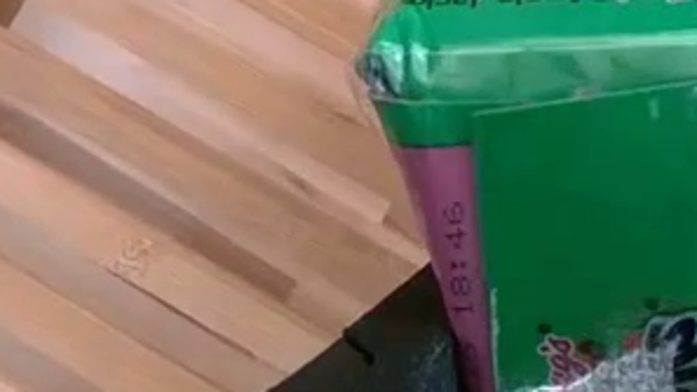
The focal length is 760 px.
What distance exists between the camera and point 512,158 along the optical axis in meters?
0.065

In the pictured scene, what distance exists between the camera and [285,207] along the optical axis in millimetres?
216

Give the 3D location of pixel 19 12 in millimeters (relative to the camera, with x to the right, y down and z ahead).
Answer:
(-90, -52, 233)

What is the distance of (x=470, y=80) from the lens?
2.44 inches

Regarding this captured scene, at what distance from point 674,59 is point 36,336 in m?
0.208

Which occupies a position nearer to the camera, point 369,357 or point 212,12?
point 369,357

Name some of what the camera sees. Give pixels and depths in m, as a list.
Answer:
- green cereal box (566,254): 0.068 m

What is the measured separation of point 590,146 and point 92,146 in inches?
7.39

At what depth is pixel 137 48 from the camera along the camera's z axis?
0.224 metres

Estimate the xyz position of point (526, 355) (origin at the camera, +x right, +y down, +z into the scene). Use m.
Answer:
(0.018, 0.016, 0.075)

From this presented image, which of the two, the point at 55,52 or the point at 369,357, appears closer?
the point at 369,357

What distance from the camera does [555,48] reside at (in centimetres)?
6.0

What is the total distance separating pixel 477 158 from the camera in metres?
0.065

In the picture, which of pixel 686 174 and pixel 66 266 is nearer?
pixel 686 174

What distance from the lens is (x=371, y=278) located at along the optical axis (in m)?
0.211

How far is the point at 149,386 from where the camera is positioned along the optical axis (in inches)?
8.81

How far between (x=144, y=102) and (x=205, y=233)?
0.132ft
